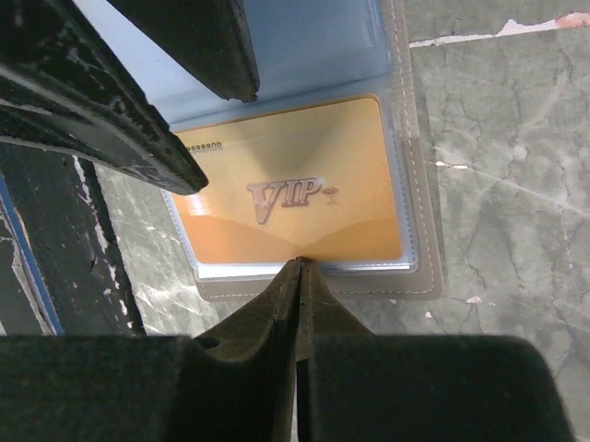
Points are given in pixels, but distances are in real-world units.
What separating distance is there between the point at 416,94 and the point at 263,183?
5.8 centimetres

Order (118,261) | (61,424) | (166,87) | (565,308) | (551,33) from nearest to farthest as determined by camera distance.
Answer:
(61,424)
(551,33)
(565,308)
(166,87)
(118,261)

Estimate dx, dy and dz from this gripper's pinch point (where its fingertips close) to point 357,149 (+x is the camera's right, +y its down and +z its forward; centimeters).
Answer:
(1.7, -4.0, -2.5)

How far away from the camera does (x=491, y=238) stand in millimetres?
124

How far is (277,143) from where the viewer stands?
0.437 feet

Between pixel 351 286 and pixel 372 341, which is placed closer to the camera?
pixel 372 341

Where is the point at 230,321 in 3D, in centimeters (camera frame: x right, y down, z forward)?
(-1.4, 2.2, 8.9)

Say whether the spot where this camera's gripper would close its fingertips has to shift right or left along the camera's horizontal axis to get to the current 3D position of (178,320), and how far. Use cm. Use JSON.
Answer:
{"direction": "left", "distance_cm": 6.0}

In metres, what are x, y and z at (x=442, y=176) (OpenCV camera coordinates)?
(0.047, -0.014, 0.124)

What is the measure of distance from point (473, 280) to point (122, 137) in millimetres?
113

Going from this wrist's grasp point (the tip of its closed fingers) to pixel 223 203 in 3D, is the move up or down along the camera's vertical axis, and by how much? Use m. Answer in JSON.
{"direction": "up", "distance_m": 0.024}

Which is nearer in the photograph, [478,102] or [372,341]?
[372,341]

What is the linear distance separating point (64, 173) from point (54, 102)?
13.3 centimetres

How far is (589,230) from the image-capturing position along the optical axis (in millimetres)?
112

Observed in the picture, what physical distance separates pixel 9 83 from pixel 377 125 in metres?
0.09

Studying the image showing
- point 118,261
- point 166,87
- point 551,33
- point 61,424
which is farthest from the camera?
point 118,261

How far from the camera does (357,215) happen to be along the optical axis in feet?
0.44

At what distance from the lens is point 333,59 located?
0.12m

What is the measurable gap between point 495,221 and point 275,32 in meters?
0.09

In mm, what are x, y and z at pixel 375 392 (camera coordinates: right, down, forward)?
(6, 13, 30)

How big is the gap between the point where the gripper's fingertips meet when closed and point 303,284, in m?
0.03

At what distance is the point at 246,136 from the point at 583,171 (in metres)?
0.10

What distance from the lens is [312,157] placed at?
0.13 m

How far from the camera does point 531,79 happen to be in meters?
0.10

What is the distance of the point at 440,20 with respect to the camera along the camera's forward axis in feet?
0.36

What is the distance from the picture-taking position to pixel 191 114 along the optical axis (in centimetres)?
14.5

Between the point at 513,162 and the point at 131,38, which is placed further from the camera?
the point at 131,38
